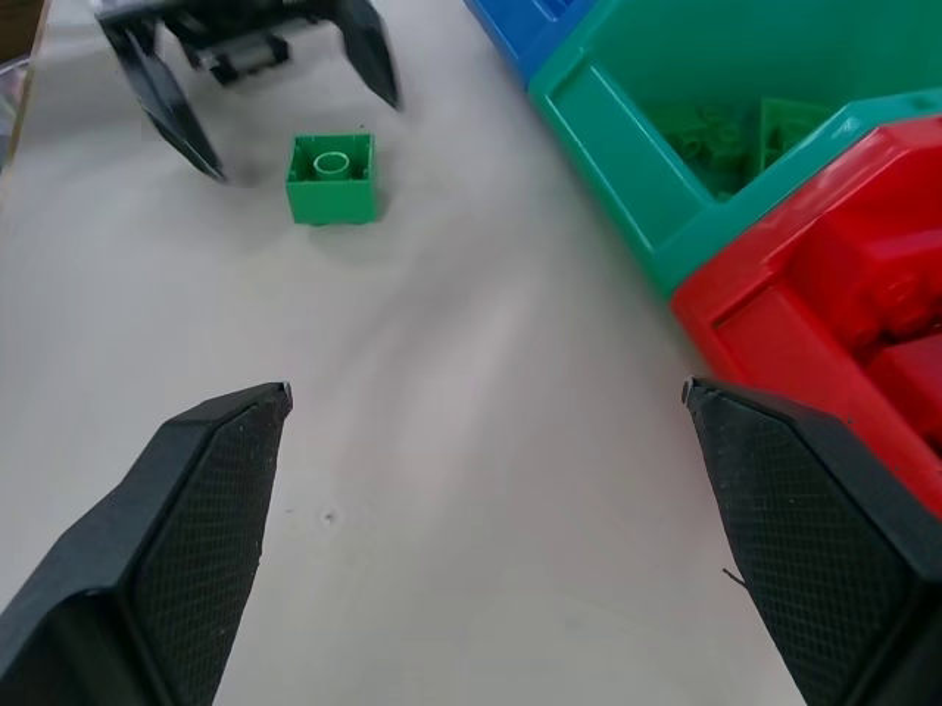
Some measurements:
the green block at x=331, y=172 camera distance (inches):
9
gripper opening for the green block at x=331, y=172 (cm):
3
